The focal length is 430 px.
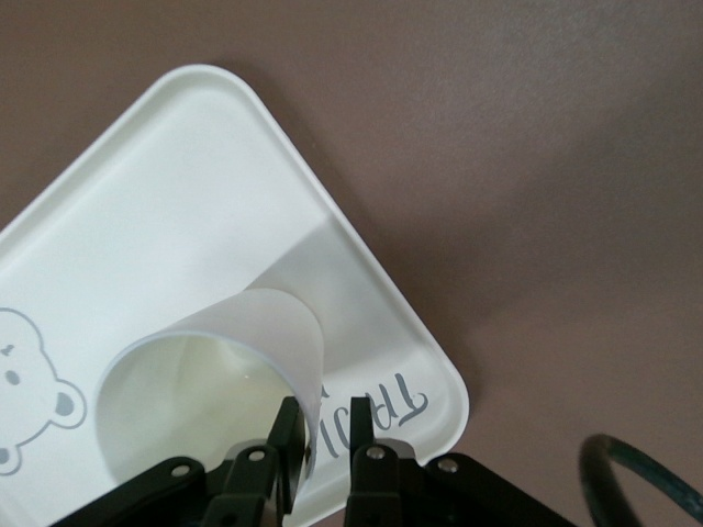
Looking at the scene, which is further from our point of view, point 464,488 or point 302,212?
point 302,212

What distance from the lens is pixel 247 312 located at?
0.543 feet

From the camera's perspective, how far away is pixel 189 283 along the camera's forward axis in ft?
0.726

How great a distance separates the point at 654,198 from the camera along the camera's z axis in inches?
7.23

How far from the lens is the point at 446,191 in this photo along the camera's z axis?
196mm

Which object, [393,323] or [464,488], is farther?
[393,323]

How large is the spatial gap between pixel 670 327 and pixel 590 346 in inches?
1.39

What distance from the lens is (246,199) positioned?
0.680 feet

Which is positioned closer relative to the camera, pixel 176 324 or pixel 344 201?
pixel 176 324

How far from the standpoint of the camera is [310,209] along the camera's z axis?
0.204m

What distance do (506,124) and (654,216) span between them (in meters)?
0.076

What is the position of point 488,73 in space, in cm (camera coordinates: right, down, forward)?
(5.8, -8.3, 18.3)

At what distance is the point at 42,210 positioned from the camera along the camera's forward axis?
215 mm

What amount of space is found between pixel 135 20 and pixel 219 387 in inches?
6.97

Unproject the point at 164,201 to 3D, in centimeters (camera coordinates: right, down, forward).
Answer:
(-9.6, -3.2, 21.3)

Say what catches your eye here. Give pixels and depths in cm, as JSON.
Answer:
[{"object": "cup wall", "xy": [289, 340], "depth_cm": 15.6}]

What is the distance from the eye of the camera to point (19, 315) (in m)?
0.239

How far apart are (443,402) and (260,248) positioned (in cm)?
11.9
